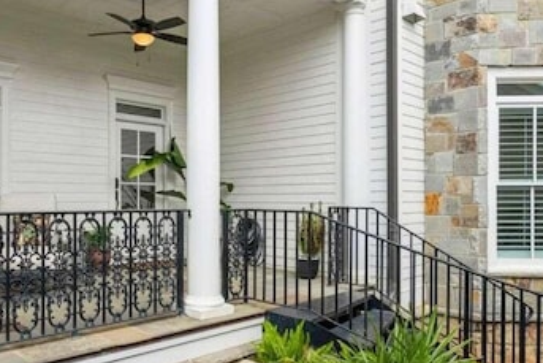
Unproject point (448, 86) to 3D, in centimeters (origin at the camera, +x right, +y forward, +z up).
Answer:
(189, 579, 102)

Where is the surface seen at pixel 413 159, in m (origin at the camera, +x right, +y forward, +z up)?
(1.54, 5.84, 0.24)

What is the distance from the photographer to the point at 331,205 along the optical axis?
20.1 ft

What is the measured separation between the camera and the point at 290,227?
6.78 metres

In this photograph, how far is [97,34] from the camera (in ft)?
19.7

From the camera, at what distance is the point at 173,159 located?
22.0 feet

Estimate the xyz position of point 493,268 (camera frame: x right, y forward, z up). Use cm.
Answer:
(225, 549, -90)

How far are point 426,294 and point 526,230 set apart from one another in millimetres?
1251

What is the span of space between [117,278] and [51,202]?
101 inches

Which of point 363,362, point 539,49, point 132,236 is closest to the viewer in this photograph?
point 363,362

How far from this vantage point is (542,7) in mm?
5599

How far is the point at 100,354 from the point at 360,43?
4325 millimetres

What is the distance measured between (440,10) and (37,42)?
4.65 metres

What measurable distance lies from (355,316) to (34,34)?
4822mm

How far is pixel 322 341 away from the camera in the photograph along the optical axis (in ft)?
13.2

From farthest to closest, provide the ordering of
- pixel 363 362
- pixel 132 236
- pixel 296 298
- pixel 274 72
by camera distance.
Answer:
pixel 274 72
pixel 296 298
pixel 132 236
pixel 363 362

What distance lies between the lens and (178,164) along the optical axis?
6722 mm

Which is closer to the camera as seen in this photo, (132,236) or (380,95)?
(132,236)

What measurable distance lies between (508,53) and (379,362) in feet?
13.1

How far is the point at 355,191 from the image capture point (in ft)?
19.0

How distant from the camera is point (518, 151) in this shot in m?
5.61

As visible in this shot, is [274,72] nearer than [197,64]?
No

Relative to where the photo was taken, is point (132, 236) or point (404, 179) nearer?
point (132, 236)
